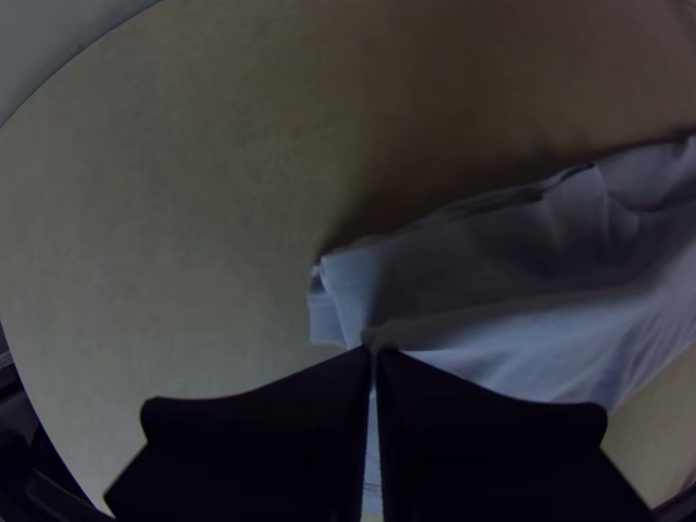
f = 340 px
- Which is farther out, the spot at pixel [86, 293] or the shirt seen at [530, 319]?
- the spot at pixel [86, 293]
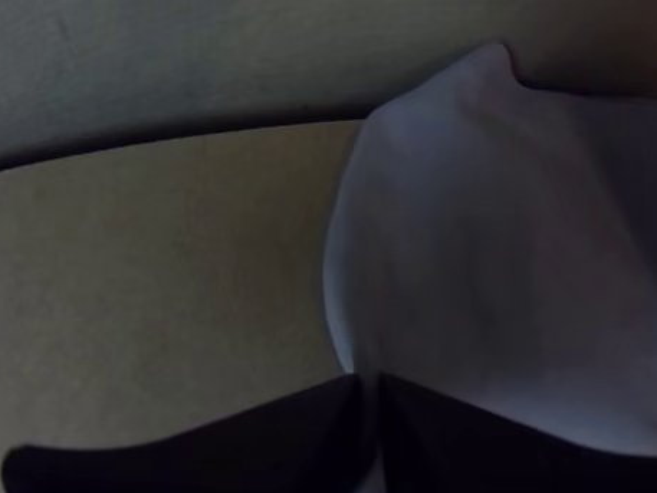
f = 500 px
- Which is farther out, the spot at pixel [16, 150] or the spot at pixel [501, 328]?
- the spot at pixel [16, 150]
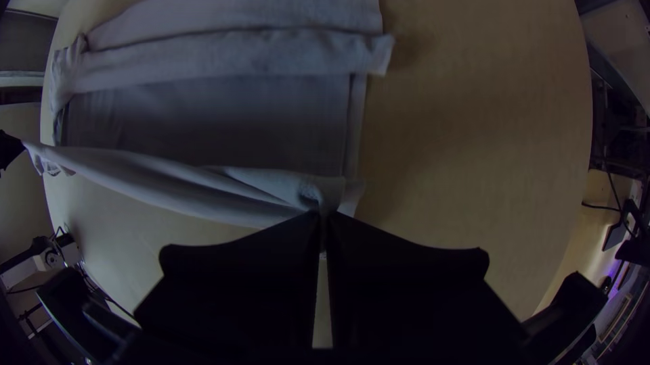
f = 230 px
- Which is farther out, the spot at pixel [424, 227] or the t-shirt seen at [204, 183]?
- the spot at pixel [424, 227]
